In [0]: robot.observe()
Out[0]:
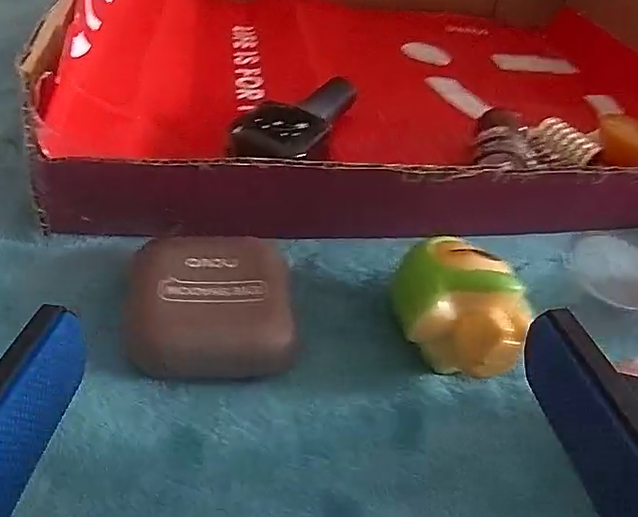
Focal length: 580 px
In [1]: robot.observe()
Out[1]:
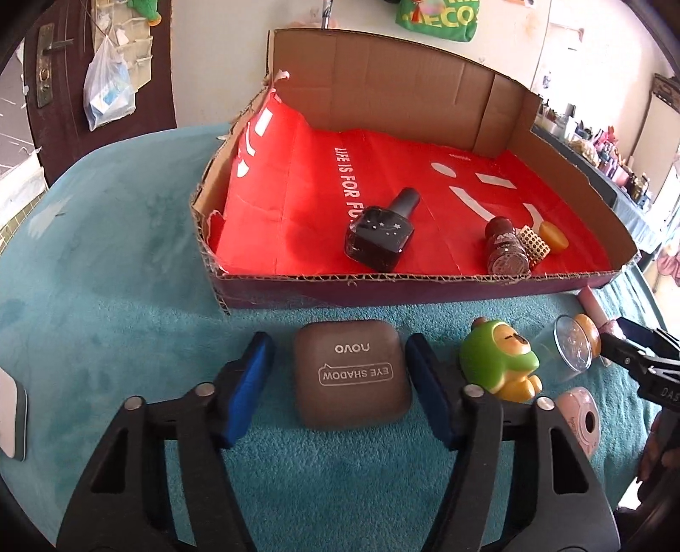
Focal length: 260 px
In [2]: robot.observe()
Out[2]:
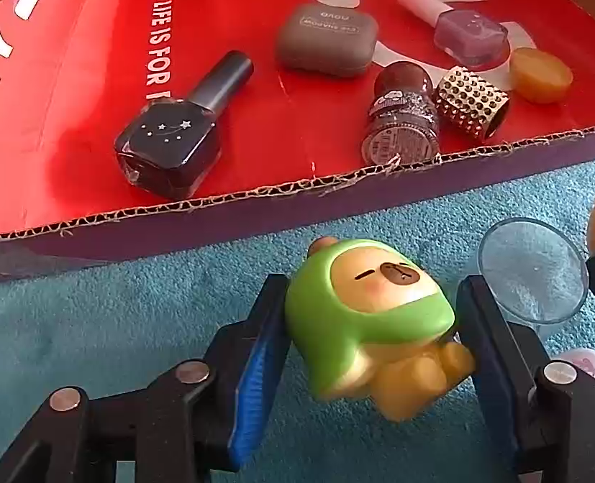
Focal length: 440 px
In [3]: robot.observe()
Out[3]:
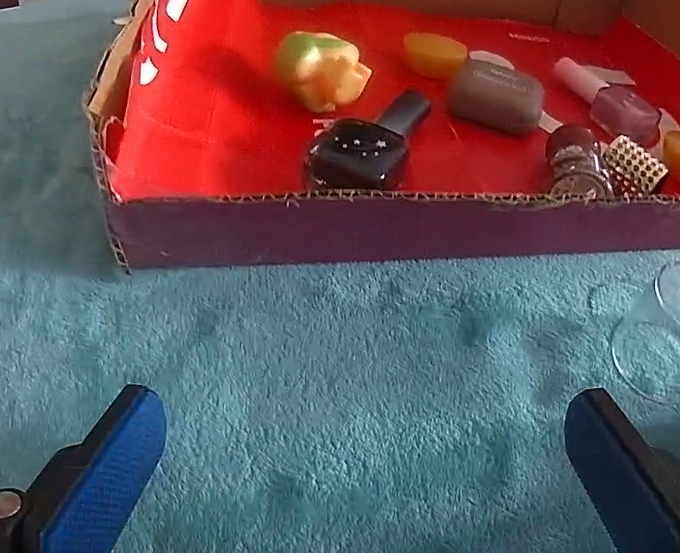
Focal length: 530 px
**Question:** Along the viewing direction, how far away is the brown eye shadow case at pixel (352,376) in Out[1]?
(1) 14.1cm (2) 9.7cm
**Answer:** (2) 9.7cm

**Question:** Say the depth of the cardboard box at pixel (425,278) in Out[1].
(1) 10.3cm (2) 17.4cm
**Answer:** (1) 10.3cm

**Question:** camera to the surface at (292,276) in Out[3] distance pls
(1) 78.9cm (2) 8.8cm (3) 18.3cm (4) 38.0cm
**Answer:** (3) 18.3cm

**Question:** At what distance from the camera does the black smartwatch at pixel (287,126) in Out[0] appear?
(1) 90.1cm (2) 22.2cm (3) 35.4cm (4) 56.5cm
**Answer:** (2) 22.2cm

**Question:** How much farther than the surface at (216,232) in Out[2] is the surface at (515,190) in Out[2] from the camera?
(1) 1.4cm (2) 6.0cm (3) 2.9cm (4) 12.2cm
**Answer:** (3) 2.9cm

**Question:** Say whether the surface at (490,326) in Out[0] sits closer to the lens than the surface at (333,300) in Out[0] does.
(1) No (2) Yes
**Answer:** (2) Yes

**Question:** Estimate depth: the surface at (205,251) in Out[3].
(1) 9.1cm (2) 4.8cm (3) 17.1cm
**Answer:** (3) 17.1cm

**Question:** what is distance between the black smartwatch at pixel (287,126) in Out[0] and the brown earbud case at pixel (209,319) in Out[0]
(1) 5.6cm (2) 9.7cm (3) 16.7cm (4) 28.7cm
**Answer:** (2) 9.7cm

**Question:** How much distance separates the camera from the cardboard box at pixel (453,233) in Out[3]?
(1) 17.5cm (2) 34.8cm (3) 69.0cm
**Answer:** (1) 17.5cm

